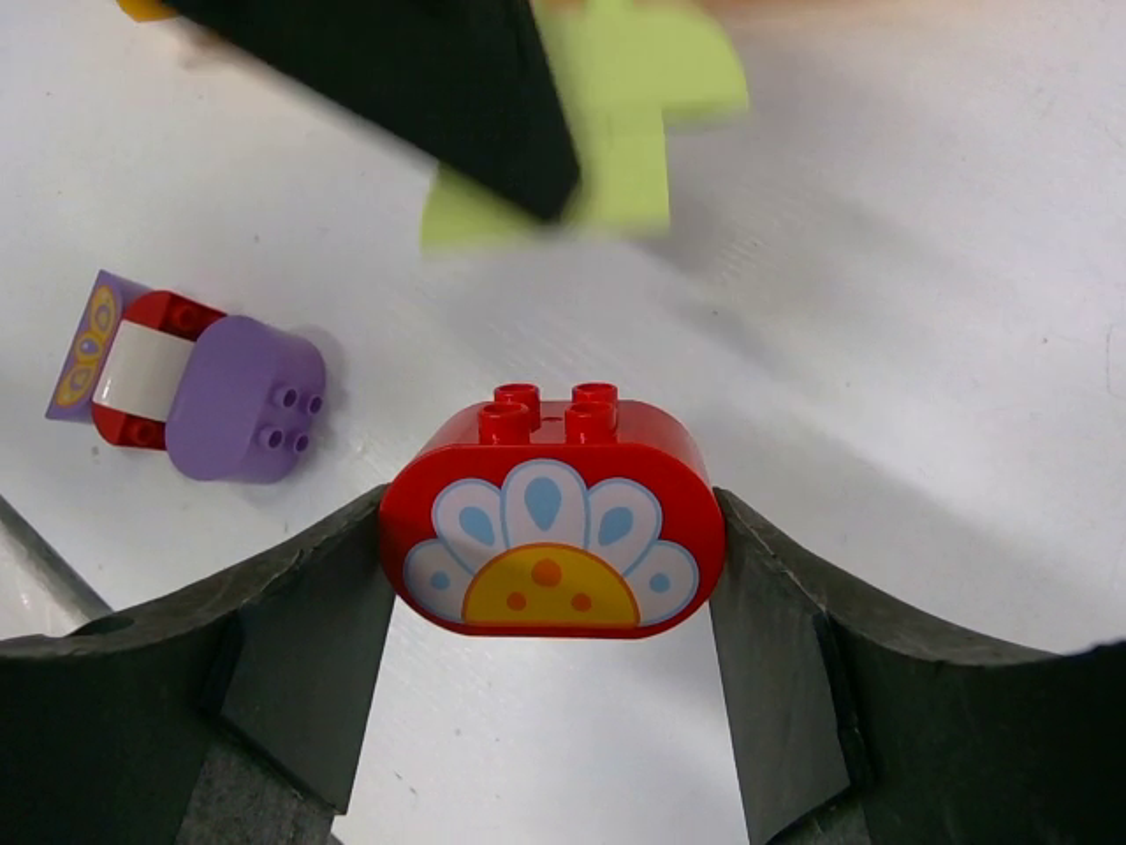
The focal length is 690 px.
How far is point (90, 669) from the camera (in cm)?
5.5
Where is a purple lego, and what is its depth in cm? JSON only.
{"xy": [248, 400], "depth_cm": 25.1}
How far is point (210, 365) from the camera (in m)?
0.257
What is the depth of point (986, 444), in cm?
22.1
